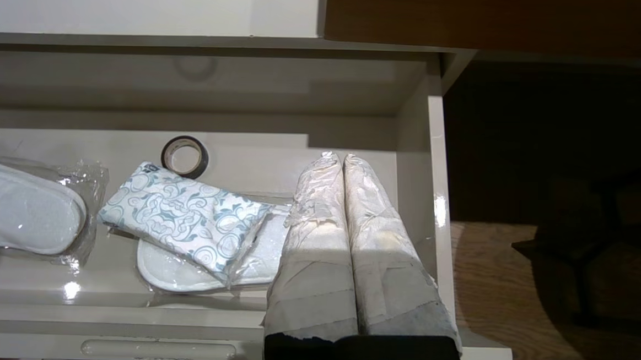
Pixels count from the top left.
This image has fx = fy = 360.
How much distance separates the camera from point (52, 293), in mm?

467

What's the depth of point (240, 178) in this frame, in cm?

52

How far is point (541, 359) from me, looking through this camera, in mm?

898

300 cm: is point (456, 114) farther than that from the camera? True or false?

false

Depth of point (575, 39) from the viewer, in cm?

34

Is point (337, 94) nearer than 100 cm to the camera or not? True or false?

true

